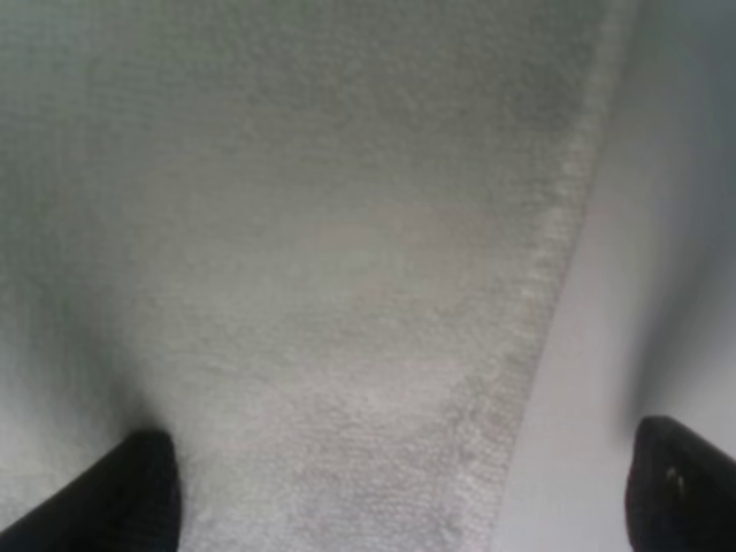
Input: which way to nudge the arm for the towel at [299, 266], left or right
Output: Left
